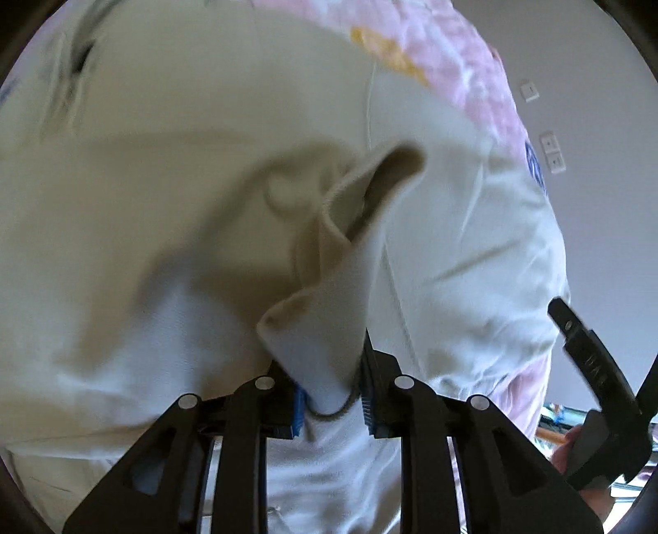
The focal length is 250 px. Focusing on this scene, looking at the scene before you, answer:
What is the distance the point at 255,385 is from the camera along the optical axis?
0.070 metres

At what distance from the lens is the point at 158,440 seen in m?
0.043
